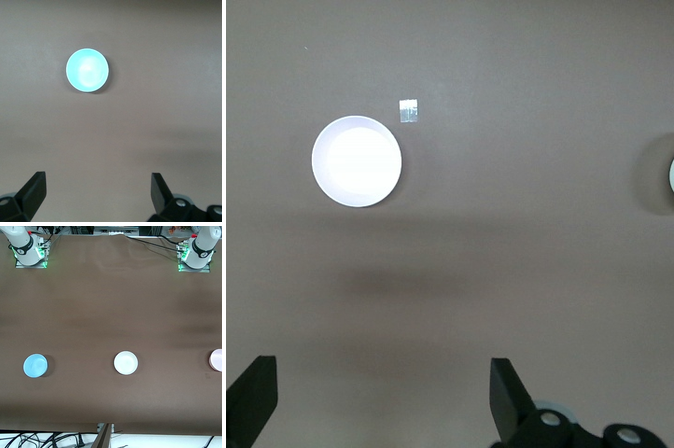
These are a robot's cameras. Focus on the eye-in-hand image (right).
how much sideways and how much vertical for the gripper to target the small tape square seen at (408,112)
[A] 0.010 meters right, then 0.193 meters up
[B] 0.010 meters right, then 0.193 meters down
[A] 0.010 meters right, then 0.193 meters up
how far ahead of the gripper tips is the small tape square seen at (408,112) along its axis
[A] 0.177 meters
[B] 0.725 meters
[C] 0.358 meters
[C] 0.358 meters
